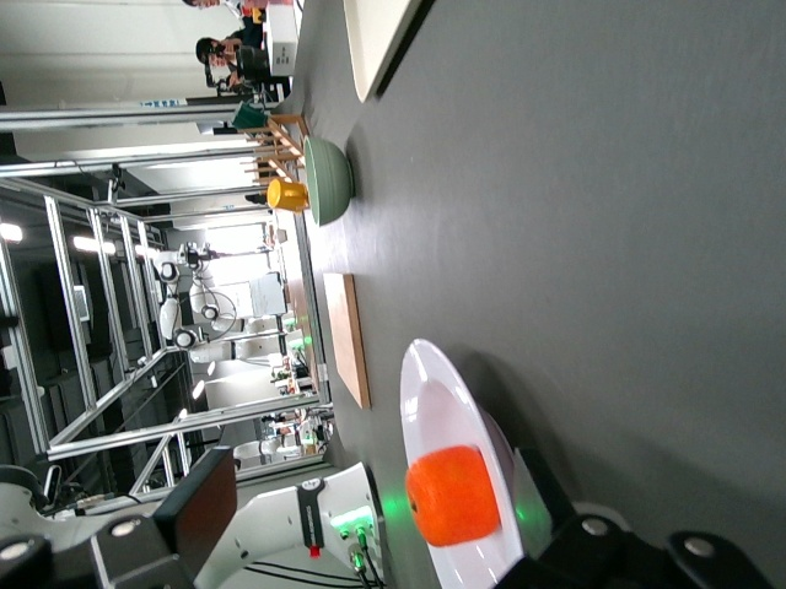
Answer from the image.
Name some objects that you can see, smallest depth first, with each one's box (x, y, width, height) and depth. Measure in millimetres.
1. orange fruit: [405, 445, 95, 102]; 317 mm
2. white tray: [400, 340, 124, 249]; 389 mm
3. white tray: [344, 0, 78, 102]; 449 mm
4. green bowl: [305, 136, 49, 90]; 659 mm
5. wooden cutting board: [324, 274, 47, 135]; 863 mm
6. yellow mug: [267, 179, 41, 33]; 1066 mm
7. white box: [267, 4, 31, 72]; 1147 mm
8. wooden dish rack: [244, 114, 64, 74]; 1191 mm

